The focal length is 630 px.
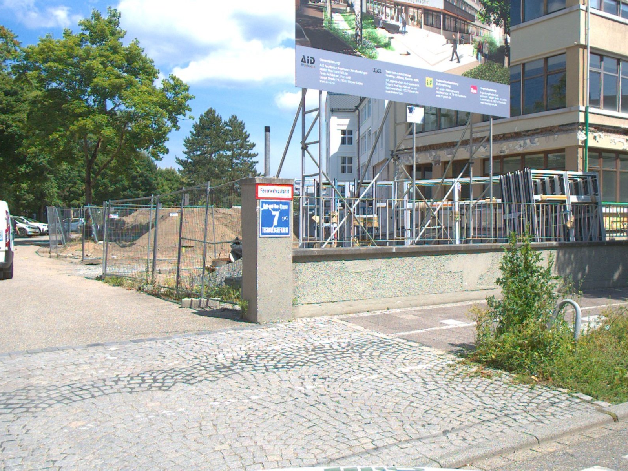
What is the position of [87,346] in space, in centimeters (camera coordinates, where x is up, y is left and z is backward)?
(-124, 265, -755)

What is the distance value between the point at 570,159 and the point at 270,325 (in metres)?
22.8

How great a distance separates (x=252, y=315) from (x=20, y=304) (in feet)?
16.2

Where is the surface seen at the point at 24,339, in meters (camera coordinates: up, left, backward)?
(-1.22, 3.56, -7.96)

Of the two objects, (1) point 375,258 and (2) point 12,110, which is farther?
(2) point 12,110

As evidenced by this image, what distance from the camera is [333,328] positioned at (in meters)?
8.61

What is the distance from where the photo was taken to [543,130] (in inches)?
1142

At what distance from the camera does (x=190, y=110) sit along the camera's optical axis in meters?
34.8

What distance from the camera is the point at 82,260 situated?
2564 cm

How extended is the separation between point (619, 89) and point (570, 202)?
24487 mm

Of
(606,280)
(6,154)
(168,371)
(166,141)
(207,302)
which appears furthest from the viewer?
(6,154)

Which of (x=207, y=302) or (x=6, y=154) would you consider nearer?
(x=207, y=302)

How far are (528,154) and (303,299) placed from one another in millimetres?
24227

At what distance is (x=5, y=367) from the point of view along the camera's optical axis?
6526 mm

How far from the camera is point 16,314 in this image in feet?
33.6

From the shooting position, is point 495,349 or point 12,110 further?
point 12,110

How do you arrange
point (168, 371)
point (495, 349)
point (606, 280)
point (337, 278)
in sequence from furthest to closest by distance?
point (606, 280)
point (337, 278)
point (495, 349)
point (168, 371)

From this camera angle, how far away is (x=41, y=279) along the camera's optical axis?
17066 millimetres

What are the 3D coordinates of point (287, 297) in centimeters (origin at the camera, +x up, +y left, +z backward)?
(-85, 38, -911)

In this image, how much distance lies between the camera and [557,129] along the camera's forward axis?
28.3 metres

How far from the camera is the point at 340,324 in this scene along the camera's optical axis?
8.93 metres

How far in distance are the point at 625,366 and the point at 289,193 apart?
4839mm

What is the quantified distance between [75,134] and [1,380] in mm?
27812
